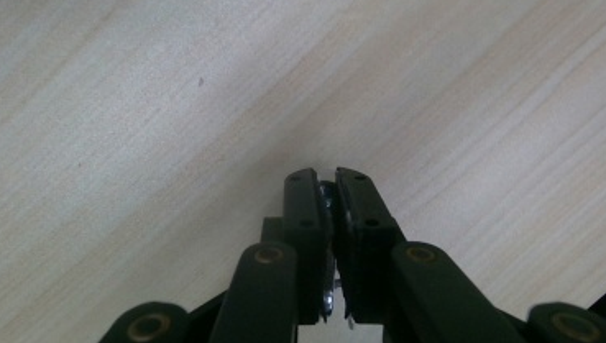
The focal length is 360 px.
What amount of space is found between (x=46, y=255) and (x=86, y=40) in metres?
0.07

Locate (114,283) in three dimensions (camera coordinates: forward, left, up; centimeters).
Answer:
(11.4, 6.2, -3.7)

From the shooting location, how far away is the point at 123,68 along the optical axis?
10.4cm

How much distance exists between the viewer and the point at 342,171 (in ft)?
0.36

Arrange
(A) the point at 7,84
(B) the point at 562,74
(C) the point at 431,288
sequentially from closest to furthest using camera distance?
(C) the point at 431,288
(A) the point at 7,84
(B) the point at 562,74

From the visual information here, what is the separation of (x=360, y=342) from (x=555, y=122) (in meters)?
0.11

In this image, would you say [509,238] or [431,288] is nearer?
[431,288]

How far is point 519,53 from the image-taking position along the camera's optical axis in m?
0.12

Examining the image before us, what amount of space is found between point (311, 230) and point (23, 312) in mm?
105

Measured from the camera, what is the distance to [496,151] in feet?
0.42

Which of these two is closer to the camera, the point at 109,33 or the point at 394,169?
the point at 109,33

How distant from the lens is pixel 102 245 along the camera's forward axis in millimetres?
111

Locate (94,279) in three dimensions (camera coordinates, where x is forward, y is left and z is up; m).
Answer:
(0.113, 0.068, -0.035)

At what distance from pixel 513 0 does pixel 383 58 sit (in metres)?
0.05

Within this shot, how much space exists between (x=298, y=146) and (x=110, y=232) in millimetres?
66

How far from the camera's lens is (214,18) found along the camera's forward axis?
0.345 feet

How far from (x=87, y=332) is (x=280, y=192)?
0.262 feet

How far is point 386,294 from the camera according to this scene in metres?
0.08

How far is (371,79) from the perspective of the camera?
11.6cm

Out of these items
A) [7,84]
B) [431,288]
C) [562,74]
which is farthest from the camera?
[562,74]

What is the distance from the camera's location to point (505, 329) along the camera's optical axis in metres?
0.05

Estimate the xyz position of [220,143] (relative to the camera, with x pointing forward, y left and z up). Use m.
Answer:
(0.112, 0.026, 0.009)

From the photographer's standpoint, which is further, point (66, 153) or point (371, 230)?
point (66, 153)
